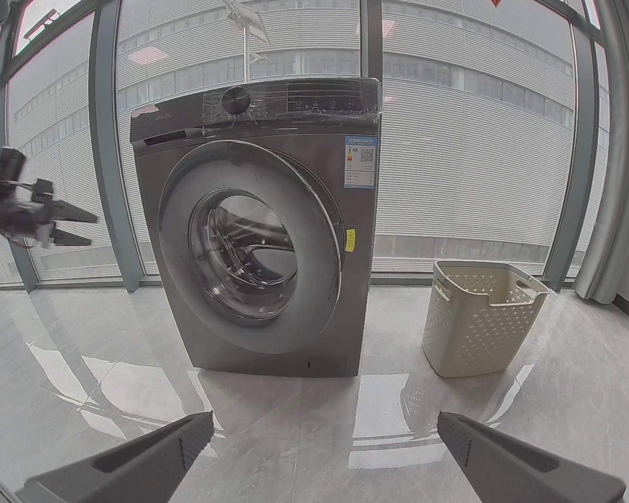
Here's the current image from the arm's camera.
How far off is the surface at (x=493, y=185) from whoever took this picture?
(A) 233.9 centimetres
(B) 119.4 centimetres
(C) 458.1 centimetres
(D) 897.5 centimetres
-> B
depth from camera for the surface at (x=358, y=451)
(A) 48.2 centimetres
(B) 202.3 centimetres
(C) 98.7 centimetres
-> A
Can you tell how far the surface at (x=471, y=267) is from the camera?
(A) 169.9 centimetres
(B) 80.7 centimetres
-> B
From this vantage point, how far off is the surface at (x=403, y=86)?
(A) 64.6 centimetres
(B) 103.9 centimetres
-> B
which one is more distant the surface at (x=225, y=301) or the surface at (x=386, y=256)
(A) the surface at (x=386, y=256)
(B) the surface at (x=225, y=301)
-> A
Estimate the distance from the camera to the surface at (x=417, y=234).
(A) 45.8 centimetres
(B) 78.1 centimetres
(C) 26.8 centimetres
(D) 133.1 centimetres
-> D
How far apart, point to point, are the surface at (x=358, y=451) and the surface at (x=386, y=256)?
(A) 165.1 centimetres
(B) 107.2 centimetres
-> B
